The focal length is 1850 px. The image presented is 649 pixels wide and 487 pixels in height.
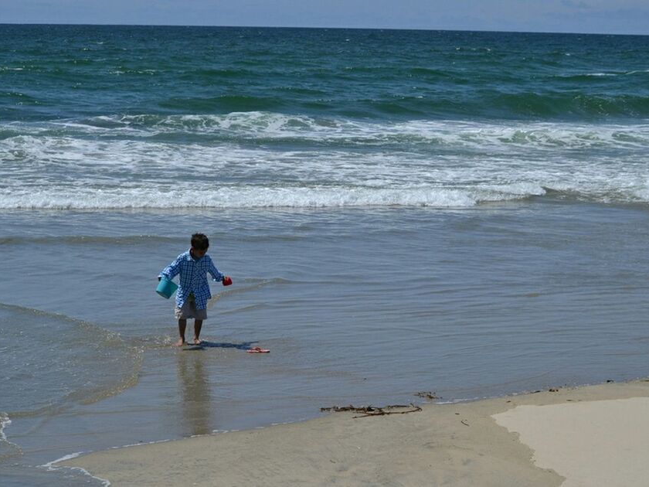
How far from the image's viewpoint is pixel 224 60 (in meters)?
78.1

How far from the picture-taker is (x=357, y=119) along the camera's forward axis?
155ft

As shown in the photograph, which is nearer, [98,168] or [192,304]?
[192,304]

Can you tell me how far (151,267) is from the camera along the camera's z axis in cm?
1947

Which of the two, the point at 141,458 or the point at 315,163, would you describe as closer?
the point at 141,458

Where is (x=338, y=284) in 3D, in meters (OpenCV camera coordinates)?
(0.13, 0.41, 18.44)

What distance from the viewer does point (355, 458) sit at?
10.3m

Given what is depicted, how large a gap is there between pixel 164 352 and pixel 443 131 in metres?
29.2

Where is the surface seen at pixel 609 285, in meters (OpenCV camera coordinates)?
(2.93, 0.43, 18.96)

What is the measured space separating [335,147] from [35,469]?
28346mm

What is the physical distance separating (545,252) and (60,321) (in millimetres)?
7780

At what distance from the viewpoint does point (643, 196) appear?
29632 mm

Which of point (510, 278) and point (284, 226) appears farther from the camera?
point (284, 226)

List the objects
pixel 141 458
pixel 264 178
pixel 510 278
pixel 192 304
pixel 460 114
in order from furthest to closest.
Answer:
pixel 460 114
pixel 264 178
pixel 510 278
pixel 192 304
pixel 141 458

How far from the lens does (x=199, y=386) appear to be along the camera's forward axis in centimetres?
1315

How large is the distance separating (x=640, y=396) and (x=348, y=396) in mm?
2029

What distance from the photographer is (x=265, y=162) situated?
33.9 meters

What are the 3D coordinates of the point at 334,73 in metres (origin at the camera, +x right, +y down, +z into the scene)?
(0.39, -6.36, 69.09)

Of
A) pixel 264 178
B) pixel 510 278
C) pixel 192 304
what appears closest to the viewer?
pixel 192 304

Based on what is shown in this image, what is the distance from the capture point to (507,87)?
63639 mm

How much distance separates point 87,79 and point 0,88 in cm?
774

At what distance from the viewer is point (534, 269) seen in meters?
20.2

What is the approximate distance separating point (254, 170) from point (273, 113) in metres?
14.8
